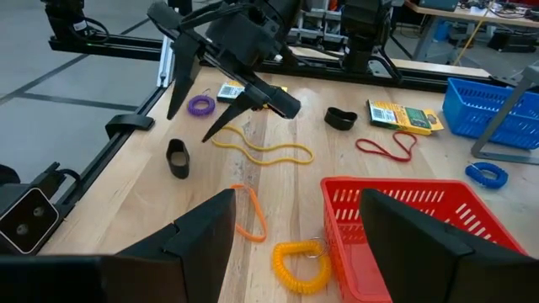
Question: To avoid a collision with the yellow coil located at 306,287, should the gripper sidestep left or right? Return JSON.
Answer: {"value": "left"}

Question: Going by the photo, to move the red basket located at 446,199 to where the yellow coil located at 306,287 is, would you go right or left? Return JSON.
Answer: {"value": "left"}

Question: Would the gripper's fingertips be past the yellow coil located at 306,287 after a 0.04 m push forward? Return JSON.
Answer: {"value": false}

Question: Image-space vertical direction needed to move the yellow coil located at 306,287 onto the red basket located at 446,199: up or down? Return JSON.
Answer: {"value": "up"}

